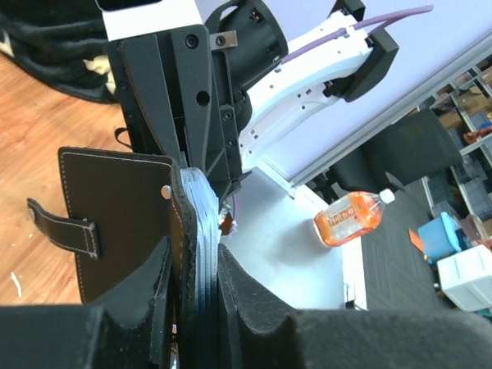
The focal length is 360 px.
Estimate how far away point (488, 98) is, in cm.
488.0
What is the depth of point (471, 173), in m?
4.611
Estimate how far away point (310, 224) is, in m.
0.957
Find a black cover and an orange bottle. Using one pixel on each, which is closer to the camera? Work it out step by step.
Black cover: at (46, 33), depth ≈ 60.1 cm
Orange bottle: at (350, 217), depth ≈ 86.3 cm
Depths: 60.1 < 86.3
Closer to the camera: black cover
